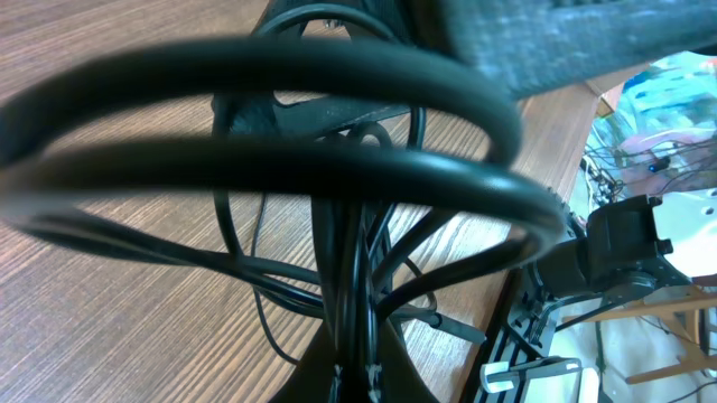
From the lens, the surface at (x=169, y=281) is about 10.9 inches away.
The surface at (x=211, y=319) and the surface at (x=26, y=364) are 4.3 inches apart.
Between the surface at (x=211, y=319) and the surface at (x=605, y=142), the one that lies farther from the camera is the surface at (x=605, y=142).
